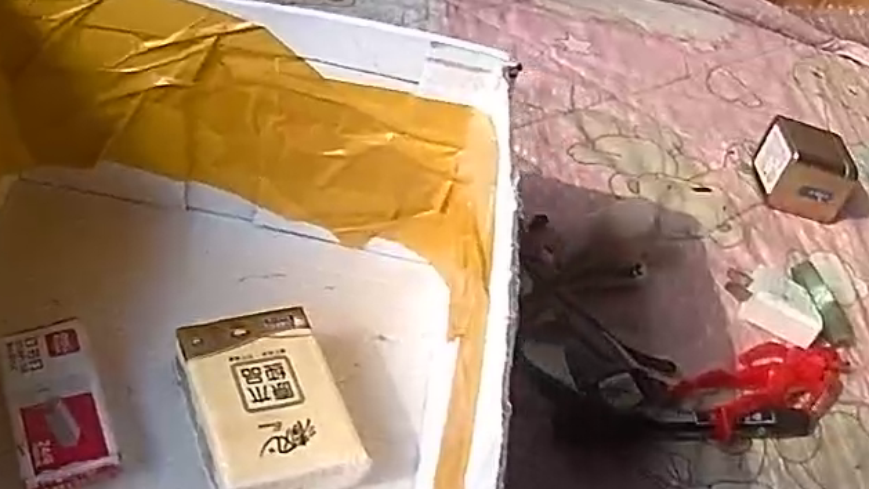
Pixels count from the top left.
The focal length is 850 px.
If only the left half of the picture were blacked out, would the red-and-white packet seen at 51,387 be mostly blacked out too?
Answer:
Yes
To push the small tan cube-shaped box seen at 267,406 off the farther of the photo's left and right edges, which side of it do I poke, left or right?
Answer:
Left
